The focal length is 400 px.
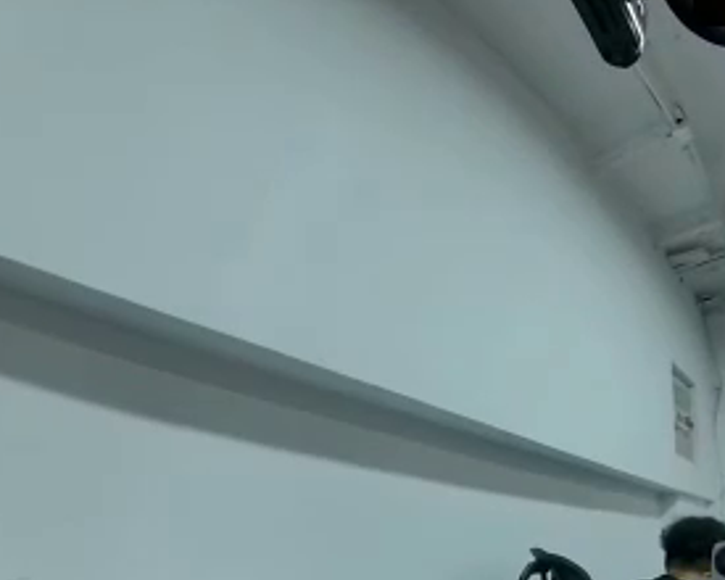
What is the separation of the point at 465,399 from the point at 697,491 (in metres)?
1.762

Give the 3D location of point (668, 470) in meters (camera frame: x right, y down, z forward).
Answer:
(1.386, 0.767, 1.340)

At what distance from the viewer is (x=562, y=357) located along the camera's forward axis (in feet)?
3.946

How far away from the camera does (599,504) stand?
48.30 inches

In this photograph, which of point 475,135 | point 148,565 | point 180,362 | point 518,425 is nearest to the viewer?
point 148,565

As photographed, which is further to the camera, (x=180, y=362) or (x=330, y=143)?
(x=330, y=143)

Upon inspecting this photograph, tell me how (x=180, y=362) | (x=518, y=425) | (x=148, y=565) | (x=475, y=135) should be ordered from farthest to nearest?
(x=475, y=135), (x=518, y=425), (x=180, y=362), (x=148, y=565)

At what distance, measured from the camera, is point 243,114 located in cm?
95.2

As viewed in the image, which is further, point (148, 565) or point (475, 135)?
point (475, 135)

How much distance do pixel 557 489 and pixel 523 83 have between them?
1740 mm

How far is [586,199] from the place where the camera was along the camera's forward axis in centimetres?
167.6

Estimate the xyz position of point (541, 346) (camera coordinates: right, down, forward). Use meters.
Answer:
(0.548, 0.156, 1.164)

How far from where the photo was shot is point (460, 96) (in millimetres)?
1413

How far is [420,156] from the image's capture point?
46.78 inches

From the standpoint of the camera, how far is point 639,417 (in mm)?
1336

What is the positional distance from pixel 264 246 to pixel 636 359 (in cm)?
153.5

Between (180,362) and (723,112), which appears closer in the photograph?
(180,362)

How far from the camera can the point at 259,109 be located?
0.978m

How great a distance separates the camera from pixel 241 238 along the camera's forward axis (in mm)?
843

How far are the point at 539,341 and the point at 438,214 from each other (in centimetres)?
48.9

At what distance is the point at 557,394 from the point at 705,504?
1666 mm

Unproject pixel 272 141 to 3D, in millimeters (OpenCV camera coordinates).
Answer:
(-204, -331, 963)

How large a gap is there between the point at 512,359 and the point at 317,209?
645 millimetres
